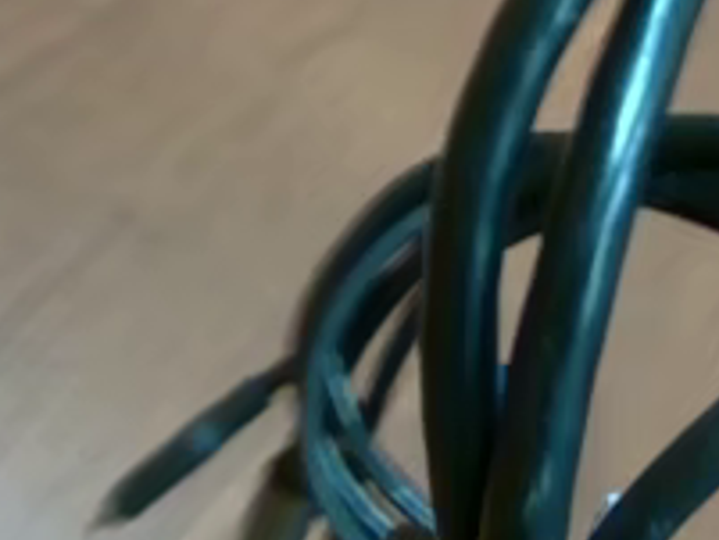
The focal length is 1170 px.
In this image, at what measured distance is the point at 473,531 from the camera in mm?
85

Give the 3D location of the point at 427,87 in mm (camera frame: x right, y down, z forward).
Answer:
(41, -106, 670)

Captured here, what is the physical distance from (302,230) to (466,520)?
0.502 m

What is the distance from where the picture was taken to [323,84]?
0.646m

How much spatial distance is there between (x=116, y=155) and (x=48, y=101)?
4.3cm

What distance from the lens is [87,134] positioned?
1.902 feet

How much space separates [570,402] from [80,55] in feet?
1.830

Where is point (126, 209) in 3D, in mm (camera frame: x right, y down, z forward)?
(-105, -29, 563)

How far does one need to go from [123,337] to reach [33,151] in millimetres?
104

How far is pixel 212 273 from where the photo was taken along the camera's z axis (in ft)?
1.825

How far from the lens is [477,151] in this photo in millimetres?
82

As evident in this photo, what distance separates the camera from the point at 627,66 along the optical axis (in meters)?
0.080

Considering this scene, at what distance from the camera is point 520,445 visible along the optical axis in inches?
3.21

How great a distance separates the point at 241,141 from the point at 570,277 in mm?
534

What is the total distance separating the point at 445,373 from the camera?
0.276ft

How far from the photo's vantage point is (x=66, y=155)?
0.569 m

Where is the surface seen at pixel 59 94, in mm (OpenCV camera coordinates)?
(-143, -86, 587)
